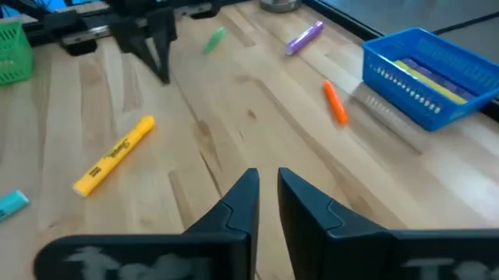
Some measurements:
Along the direction of approach, how far does the purple marker at (300, 41) lie ahead of the tips? (in meters) Roughly is fine.
=> 0.39
Along the direction of approach, how far does the teal marker at (14, 201) lie ahead of the tips? (in meters) Roughly is fine.
=> 0.12
Along the direction of approach, how far does the yellow marker at (87, 183) lie ahead of the tips? (in meters) Roughly is fine.
=> 0.14
To center the gripper on the teal marker at (14, 201), go left or right?
=> left
Tell me the horizontal and vertical moves to align the end effector with the yellow marker at (87, 183). (in meters) Roughly is fine.
=> left by 0.18; down by 0.08
Exercise: find the lateral displacement from the fingertips to the purple marker at (300, 41). (in meters) Roughly is fine.
=> right by 0.08
